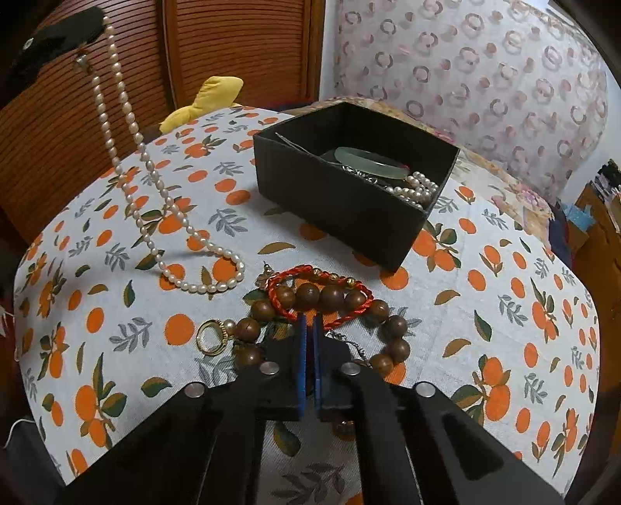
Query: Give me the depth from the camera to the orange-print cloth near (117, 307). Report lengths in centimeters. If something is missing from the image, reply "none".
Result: Roughly 12.9 cm
